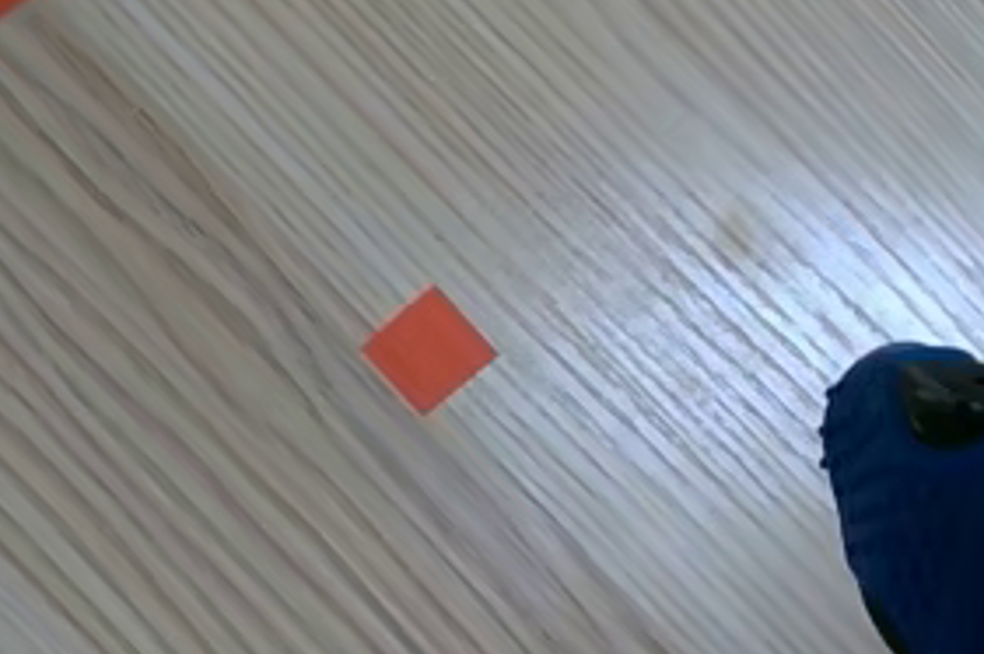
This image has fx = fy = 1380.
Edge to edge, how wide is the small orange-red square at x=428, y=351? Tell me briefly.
The real width of the small orange-red square at x=428, y=351 is roughly 1.9 cm.
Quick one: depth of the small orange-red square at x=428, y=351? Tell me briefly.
The small orange-red square at x=428, y=351 lies at roughly 27.3 cm from the camera.
